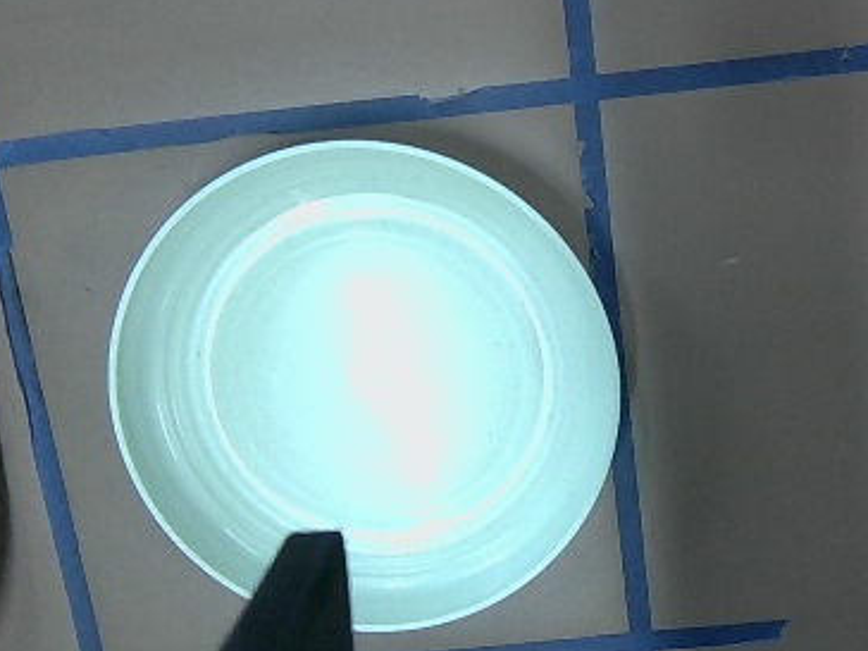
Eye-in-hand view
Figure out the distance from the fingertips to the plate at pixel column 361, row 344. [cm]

30.6

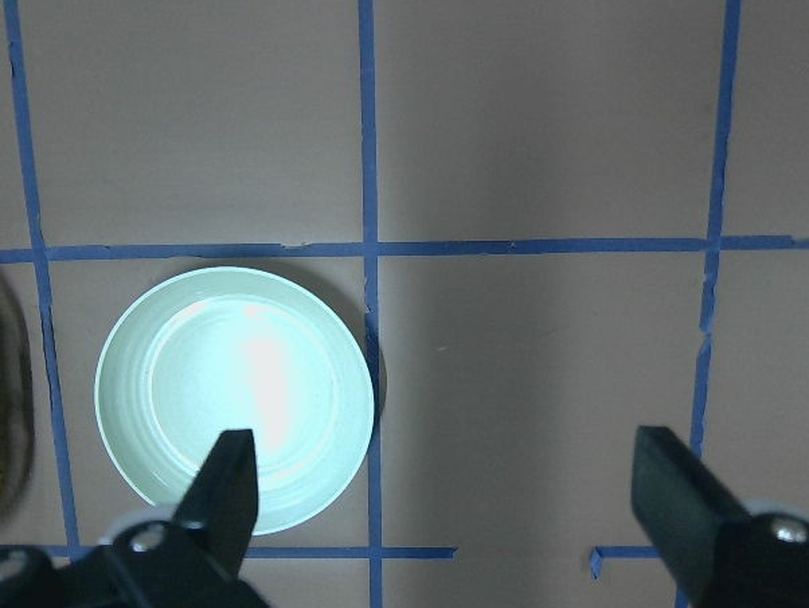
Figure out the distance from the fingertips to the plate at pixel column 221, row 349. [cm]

32.5

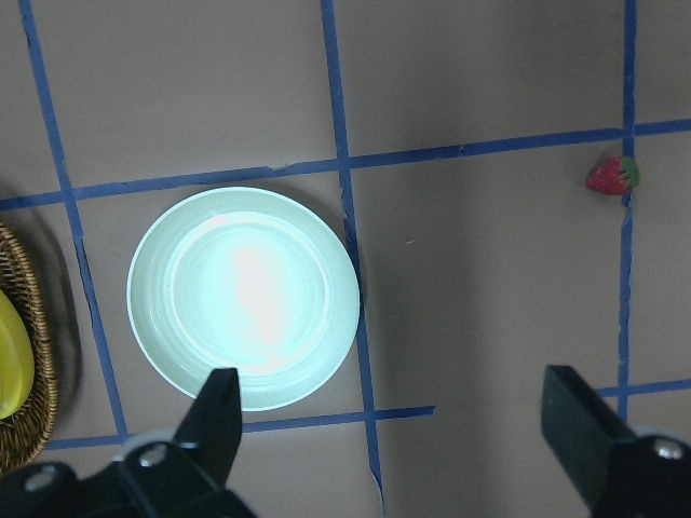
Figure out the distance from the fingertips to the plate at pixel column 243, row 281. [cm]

30.4

